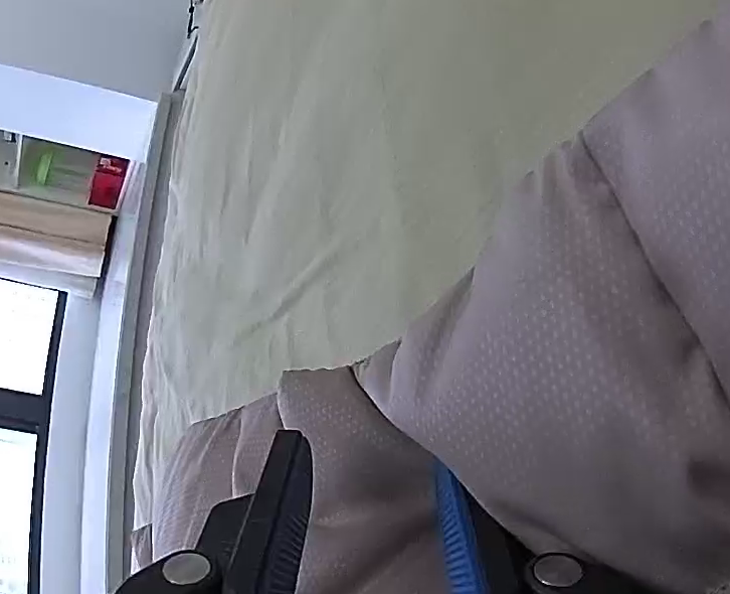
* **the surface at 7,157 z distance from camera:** 7 ft
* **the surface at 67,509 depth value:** 7 ft
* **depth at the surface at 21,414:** 7 ft
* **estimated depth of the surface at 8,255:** 7 ft
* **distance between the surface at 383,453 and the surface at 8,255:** 8 ft
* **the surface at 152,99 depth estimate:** 6 ft
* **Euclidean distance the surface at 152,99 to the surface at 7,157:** 3 ft
